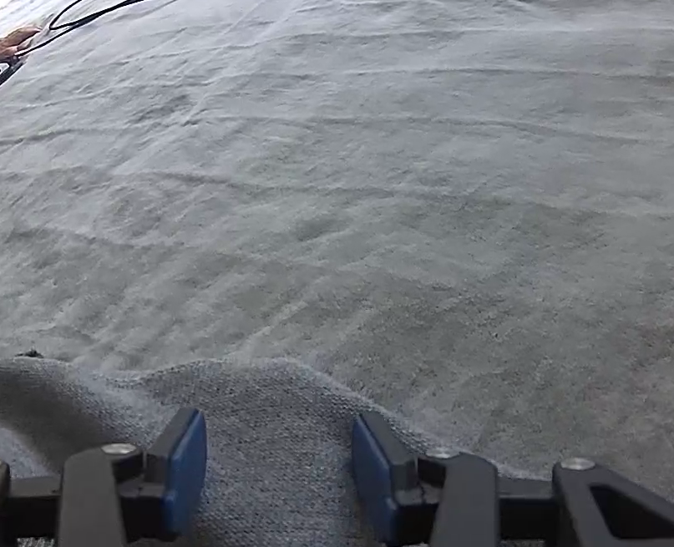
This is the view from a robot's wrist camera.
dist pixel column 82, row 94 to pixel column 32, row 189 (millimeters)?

Around 161 mm.

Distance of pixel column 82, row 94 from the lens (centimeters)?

Around 52.2 cm.

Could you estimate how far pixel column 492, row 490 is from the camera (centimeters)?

Around 8.7 cm.

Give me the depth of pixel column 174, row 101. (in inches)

Around 17.3 in.

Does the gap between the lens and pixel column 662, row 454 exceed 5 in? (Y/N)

Y.

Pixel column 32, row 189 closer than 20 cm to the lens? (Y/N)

N.

